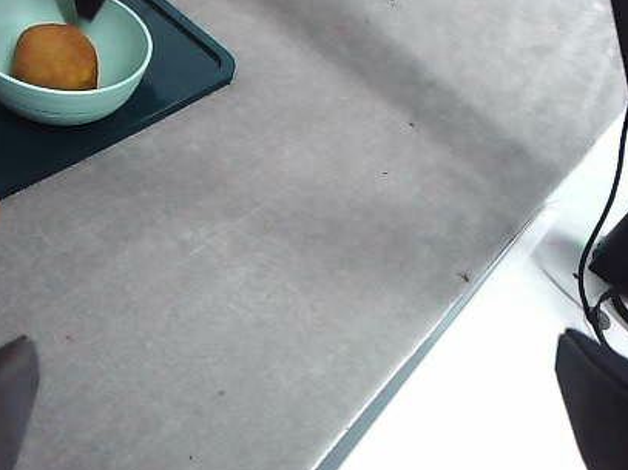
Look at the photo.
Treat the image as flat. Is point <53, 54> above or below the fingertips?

above

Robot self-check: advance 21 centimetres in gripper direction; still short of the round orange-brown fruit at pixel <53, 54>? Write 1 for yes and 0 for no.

1

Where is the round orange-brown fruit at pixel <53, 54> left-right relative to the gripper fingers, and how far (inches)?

6.6 to the left

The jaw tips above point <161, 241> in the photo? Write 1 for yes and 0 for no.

0

